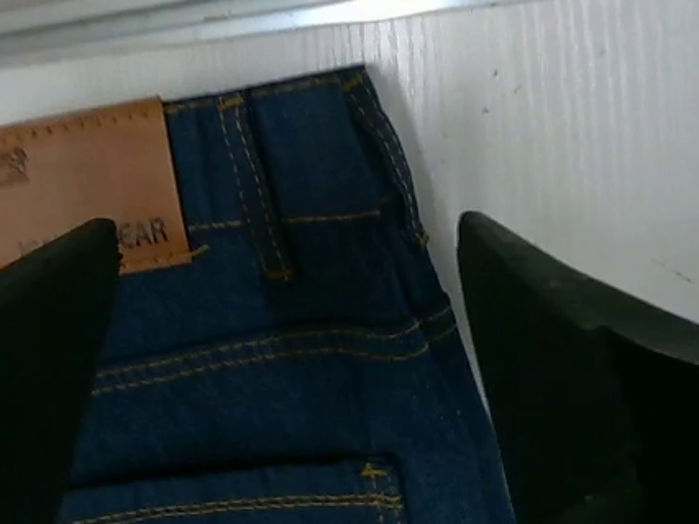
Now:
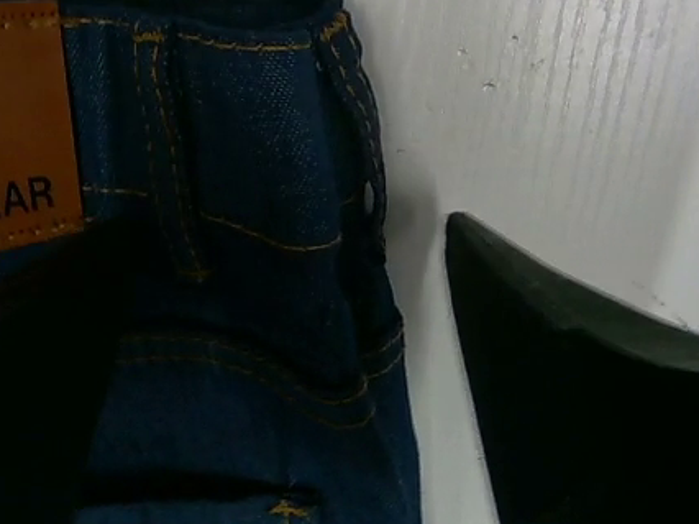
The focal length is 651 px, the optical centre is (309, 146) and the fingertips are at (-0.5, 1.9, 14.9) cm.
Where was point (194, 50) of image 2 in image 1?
[264, 101]
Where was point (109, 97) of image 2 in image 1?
[201, 156]
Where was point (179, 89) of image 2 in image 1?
[256, 133]
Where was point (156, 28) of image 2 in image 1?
[236, 94]
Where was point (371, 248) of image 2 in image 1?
[407, 237]
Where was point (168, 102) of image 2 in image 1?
[250, 143]
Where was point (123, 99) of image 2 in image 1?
[212, 155]
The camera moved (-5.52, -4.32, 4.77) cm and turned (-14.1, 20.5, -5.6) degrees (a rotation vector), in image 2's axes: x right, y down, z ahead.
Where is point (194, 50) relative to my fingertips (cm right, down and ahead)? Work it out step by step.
Same point in image 1: (264, 101)
Lens distortion: small
Corrected for the turn = (264, 101) rotated by (14.1, -20.5, 5.6) degrees = (17, -98)
Shift in x = 17 - 194 = -177 px
Pixels from centre = 17 - 309 = -292 px
Depth = (focal length * move right - pixels from centre * move ahead) / shift = (651 * (-5.52) - (-292) * 4.77) / (-177) = (-3593.52 - (-1392.84)) / (-177) = -2200.68 / (-177) = 12.4 cm
Right of the camera = (x - centre x) * depth / focal length = (194 - 309) * 12.4 / 651 = -2.2 cm
Down from the camera = (y - centre y) * depth / focal length = (50 - 146) * 12.4 / 651 = -1.8 cm
Offset = (right, down, depth) - fingertips = (-2.2, -1.8, 12.4) - (-0.5, 1.9, 14.9) = (-1.7, -3.7, -2.5) cm
Between the fingers? no
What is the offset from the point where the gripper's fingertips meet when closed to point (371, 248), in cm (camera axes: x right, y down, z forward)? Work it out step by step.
Same point in image 1: (407, 237)
Lens distortion: small
Corrected for the turn = (407, 237) rotated by (14.1, -20.5, 5.6) degrees = (169, 72)
Shift in x = 169 - 371 = -202 px
Pixels from centre = 169 - 309 = -140 px
Depth = (focal length * move right - pixels from centre * move ahead) / shift = (651 * (-5.52) - (-140) * 4.77) / (-202) = (-3593.52 - (-667.8)) / (-202) = -2925.72 / (-202) = 14.5 cm
Right of the camera = (x - centre x) * depth / focal length = (371 - 309) * 14.5 / 651 = 1.4 cm
Down from the camera = (y - centre y) * depth / focal length = (248 - 146) * 14.5 / 651 = 2.3 cm
Offset = (right, down, depth) - fingertips = (1.4, 2.3, 14.5) - (-0.5, 1.9, 14.9) = (1.9, 0.4, -0.4) cm
Between the fingers? yes
